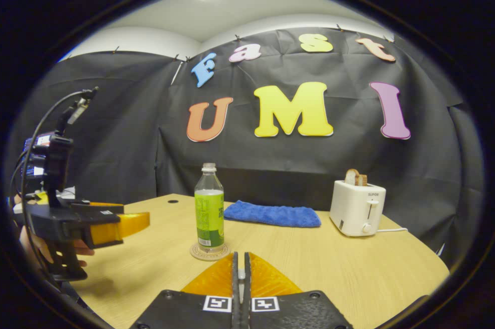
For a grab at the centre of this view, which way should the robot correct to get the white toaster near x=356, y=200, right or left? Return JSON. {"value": "right"}
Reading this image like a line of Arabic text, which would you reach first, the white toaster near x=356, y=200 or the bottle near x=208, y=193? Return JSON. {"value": "the white toaster"}
